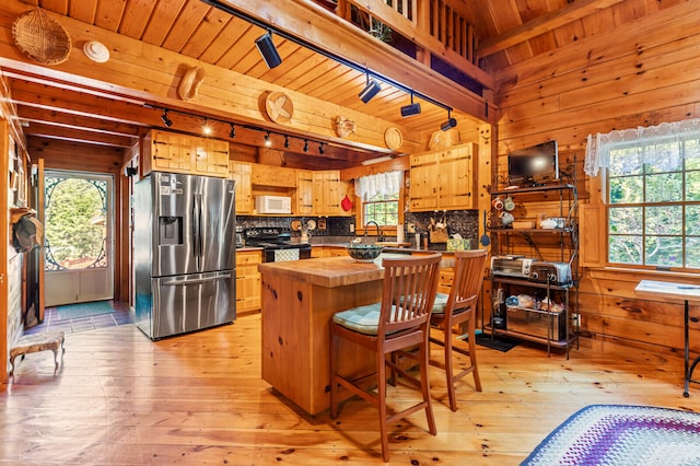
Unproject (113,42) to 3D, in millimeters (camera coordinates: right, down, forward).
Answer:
(-1640, -1322, 2363)

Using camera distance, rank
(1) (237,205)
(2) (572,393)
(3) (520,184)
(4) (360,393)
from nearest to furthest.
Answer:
1. (4) (360,393)
2. (2) (572,393)
3. (3) (520,184)
4. (1) (237,205)

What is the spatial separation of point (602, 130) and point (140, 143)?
5.07 metres

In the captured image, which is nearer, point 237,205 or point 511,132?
point 511,132

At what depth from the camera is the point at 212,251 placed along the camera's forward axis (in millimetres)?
4141

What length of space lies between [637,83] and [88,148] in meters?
7.23

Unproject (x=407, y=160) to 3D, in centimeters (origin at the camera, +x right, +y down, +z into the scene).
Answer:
(84, -106, 498)

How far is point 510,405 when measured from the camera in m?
2.30

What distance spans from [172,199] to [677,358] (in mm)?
5151

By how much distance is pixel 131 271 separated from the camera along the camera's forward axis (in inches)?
209

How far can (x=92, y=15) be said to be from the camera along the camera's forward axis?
7.27ft

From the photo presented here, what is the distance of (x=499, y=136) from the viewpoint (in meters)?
4.13

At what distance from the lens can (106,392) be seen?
8.30 feet

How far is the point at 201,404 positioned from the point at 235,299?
7.08 ft

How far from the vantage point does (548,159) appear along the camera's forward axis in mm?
3445

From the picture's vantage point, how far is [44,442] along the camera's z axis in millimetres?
1930

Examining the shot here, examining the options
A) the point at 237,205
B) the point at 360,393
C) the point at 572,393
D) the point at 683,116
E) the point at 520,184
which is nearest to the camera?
the point at 360,393

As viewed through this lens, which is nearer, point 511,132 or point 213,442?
point 213,442

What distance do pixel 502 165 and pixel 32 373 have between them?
16.6ft

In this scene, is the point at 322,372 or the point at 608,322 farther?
the point at 608,322

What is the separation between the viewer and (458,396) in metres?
2.43

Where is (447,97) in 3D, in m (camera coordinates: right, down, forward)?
(1.00, -1.38, 3.48)

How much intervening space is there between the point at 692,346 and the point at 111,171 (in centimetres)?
774
